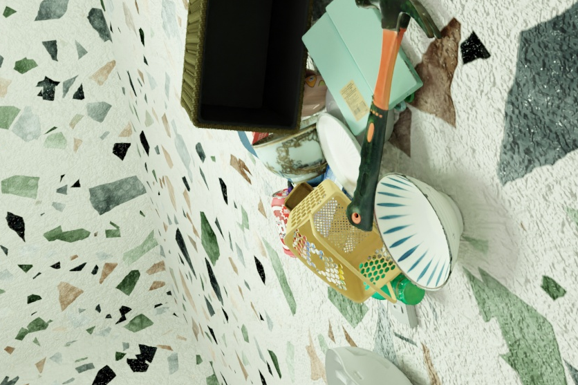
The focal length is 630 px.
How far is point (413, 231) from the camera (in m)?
0.87
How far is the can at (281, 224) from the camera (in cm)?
138.7
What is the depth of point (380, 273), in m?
1.07
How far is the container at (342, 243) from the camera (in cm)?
100.7
